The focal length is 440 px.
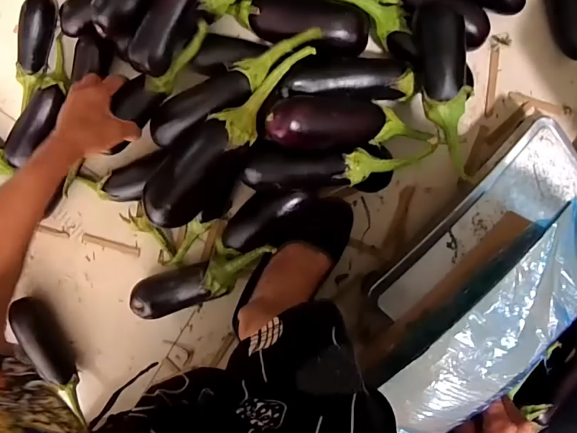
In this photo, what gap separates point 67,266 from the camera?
0.639m

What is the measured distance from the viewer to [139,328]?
26.29 inches

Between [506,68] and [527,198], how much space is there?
19.0 cm

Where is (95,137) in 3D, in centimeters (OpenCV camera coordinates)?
(-20.3, -8.1, 42.9)

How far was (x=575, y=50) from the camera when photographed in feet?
1.631

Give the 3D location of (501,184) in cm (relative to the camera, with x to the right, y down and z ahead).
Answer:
(26.3, -3.4, 49.6)

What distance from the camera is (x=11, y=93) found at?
22.70 inches

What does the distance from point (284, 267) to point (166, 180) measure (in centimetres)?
18.9

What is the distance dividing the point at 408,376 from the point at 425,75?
0.318 m

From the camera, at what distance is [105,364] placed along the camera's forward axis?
70.0cm

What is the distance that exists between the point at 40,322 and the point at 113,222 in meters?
0.222

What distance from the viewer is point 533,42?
533mm

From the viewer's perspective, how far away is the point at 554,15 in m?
0.498

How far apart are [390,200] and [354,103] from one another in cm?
16.2

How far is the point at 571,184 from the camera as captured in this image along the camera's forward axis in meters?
0.489

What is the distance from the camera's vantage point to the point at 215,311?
64.7 cm

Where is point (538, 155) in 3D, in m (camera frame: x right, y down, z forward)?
(0.314, -0.067, 0.483)
